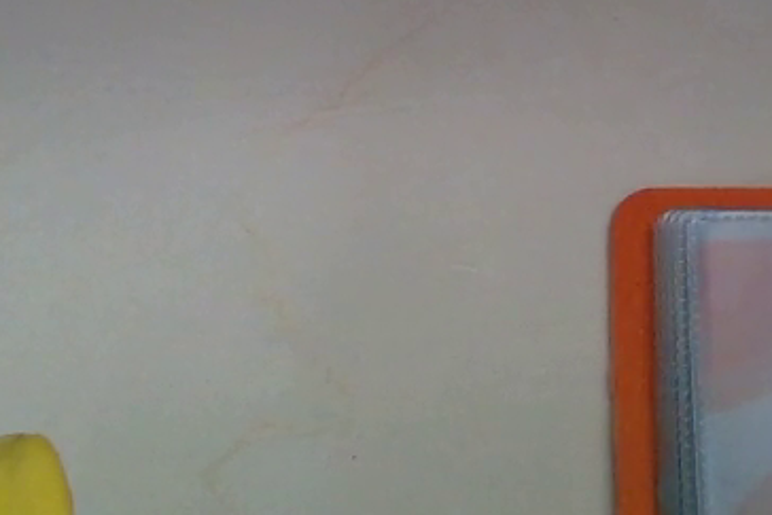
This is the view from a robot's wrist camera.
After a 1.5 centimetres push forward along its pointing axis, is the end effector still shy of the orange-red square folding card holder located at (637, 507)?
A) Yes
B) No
A

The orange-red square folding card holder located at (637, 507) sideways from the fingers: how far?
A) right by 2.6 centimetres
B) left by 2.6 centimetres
A

